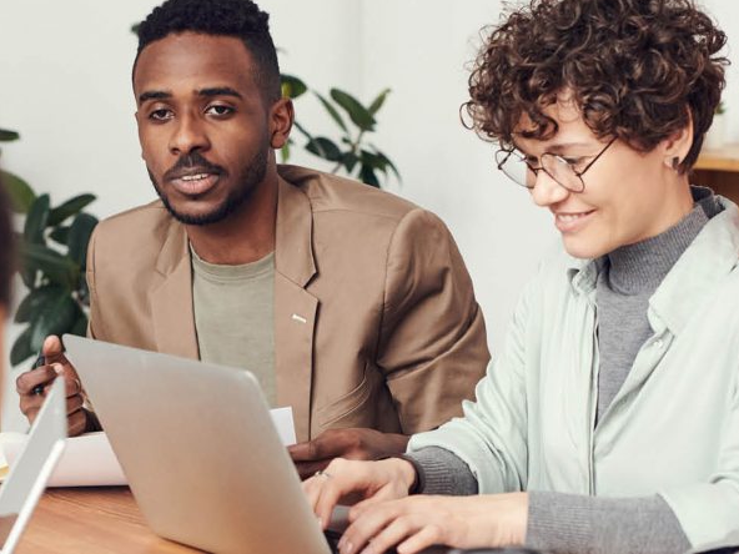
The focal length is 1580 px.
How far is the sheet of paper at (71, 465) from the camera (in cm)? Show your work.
Edges: (7, 461), (118, 459)
Real span ~ 13.2 cm
Span in the image = sqrt((118 - 7)**2 + (461 - 459)**2) = 111 px
Depth = focal length * real span / span in the image = 1580 * 13.2 / 111 = 187.9 cm
